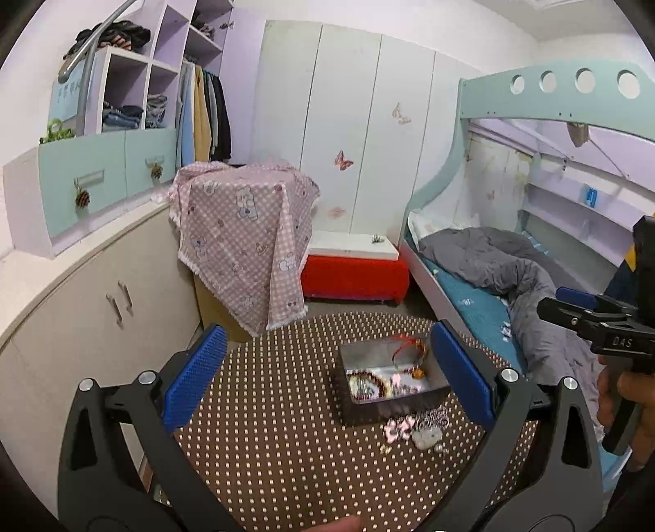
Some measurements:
In the comparison between the table at pixel (x=266, y=430) and the spot at (x=371, y=240), the closer to the camera is the table at pixel (x=266, y=430).
The 3D distance between the spot at (x=231, y=363) and the box at pixel (x=393, y=379) comes to 24 centimeters.
The z-distance from the camera to the box at pixel (x=393, y=379) is 33 centimeters.
Seen from the camera, of the loose jewelry at pixel (x=428, y=438) and the spot at (x=368, y=192) the further one is the spot at (x=368, y=192).
The spot at (x=469, y=318) appears at a camera distance of 93 centimeters.
